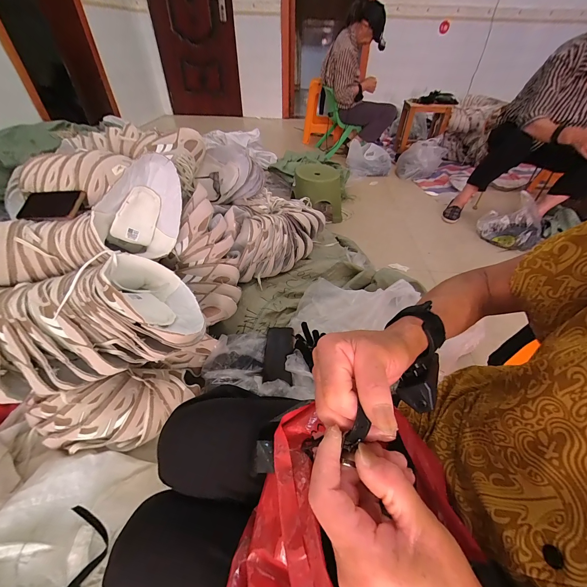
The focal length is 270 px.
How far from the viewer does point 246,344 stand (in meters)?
0.726

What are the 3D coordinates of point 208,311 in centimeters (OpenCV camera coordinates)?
(-21.5, 4.4, 69.1)

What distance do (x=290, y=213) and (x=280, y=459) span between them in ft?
2.531

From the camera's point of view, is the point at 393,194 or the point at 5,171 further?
the point at 393,194

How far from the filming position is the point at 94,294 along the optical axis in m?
0.490

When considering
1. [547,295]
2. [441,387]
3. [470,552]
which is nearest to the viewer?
[470,552]

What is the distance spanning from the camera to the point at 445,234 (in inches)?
57.28

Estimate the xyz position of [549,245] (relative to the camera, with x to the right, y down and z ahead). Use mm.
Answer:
(243, -46, 259)

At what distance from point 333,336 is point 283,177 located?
5.535 ft

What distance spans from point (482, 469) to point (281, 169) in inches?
69.08

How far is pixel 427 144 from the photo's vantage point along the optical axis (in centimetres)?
188.0

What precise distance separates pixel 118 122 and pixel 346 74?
156.1 centimetres

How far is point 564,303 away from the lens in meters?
0.246

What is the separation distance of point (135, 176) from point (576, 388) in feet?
2.405

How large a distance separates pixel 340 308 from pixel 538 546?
60.3 centimetres

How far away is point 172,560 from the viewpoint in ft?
0.780

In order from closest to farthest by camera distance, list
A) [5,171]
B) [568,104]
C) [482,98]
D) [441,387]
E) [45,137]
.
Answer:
[441,387]
[568,104]
[5,171]
[45,137]
[482,98]

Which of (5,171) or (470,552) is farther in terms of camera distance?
(5,171)

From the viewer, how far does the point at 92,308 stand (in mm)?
502

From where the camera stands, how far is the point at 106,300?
48.8 cm

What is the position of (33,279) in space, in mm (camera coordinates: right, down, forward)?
(-561, -30, 588)

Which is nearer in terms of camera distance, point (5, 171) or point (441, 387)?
point (441, 387)

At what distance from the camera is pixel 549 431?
206 mm
